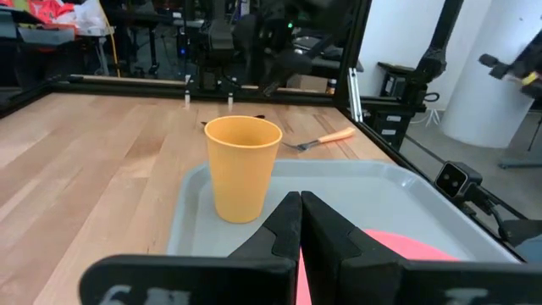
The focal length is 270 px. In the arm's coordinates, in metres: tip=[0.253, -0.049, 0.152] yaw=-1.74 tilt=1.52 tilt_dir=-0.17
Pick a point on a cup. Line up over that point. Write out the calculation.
Cup: at (243, 168)
Spot straight below the gripper: below the picture
Gap right in the picture ≈ -0.034 m
Gap up in the picture ≈ 0.156 m
Picture right, in the arm's axes = (cos(yaw), sin(yaw)) = (cos(-1.74), sin(-1.74)) = (-0.168, -0.986)
Picture up, in the arm's axes = (-sin(yaw), cos(yaw)) = (0.986, -0.168)
Move = gap right × picture right + gap up × picture up = -0.034 × (-0.168, -0.986) + 0.156 × (0.986, -0.168) = (0.160, 0.007) m
Goal = tip + move = (0.253, -0.049) + (0.160, 0.007) = (0.413, -0.042) m
Length of the move = √(0.160² + 0.007²) = 0.160 m
Lined up already (within 0.02 m)? 0.160 ≥ 0.02, so no
